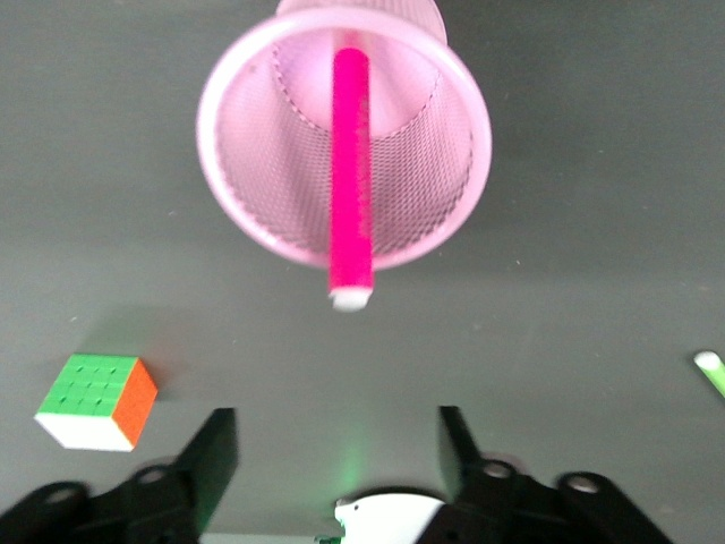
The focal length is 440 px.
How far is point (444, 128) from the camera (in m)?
0.17
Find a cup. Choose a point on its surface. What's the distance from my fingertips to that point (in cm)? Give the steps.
Where the fingertips would meet: pixel (338, 442), depth ≈ 16.4 cm
Cup: pixel (262, 183), depth ≈ 16.8 cm
Forward = object depth - fingertip depth = 16.8 - 16.4 = 0.4 cm
Right of the fingertips ≈ -2.9 cm
Down from the fingertips ≈ -9.8 cm
Straight-line distance = √(forward² + right² + down²) = √(0.4² + (-2.9)² + (-9.8)²) = 10.2 cm
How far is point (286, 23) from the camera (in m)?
0.11
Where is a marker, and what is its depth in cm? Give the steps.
Position in the image: (349, 170)
Edge pixels: (351, 48), (351, 311)
Size in the image = 311 - 48 = 263 px
Real size ≈ 9.8 cm
Depth = focal length × real size / size in the image = 440 × 9.8 / 263 = 16.4 cm
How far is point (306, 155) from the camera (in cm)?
20.3
